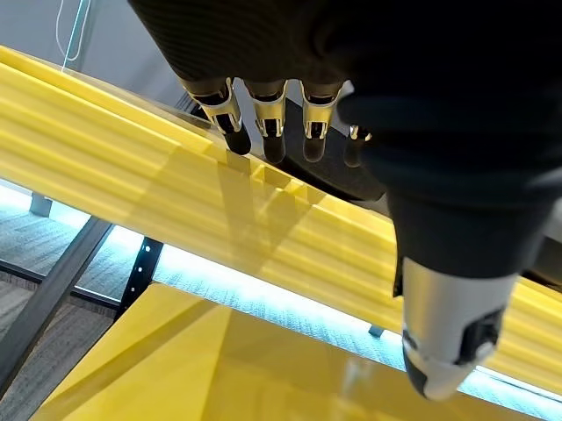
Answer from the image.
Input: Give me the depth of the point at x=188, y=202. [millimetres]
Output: 129 millimetres
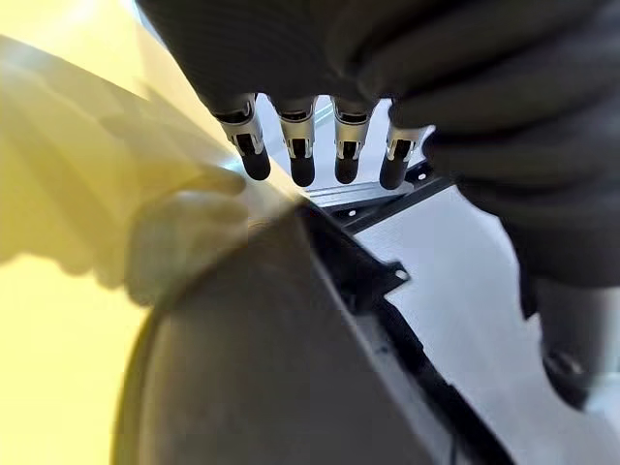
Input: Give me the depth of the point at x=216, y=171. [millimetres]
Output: 190 millimetres
